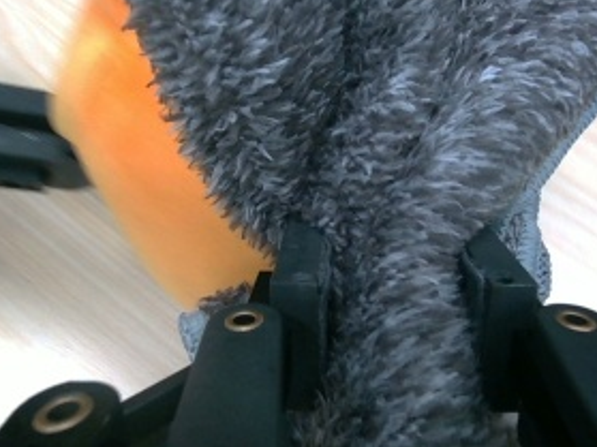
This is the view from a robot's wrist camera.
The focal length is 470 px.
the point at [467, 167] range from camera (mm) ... 81
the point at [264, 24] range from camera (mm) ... 81
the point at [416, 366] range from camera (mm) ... 73
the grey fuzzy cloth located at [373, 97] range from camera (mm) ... 88
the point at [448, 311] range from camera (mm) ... 76
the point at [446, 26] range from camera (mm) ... 86
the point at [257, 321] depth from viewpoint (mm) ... 71
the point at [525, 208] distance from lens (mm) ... 101
